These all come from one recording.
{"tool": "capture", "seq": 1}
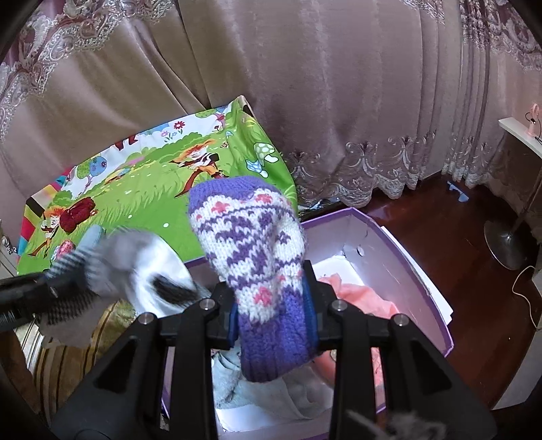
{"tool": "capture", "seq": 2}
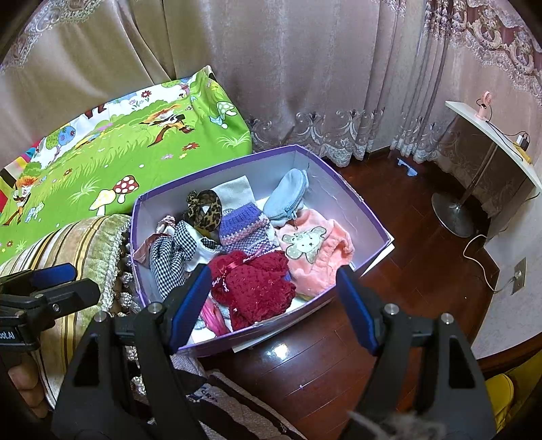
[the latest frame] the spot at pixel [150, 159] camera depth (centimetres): 35.8
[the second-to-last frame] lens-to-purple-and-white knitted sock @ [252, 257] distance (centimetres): 8.9
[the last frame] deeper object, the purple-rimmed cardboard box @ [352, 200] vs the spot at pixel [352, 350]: spot at pixel [352, 350]
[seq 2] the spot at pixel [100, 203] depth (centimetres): 27.7
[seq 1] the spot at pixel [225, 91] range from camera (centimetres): 63.7
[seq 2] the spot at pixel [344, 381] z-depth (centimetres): 56.8
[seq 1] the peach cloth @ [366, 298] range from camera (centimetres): 25.1
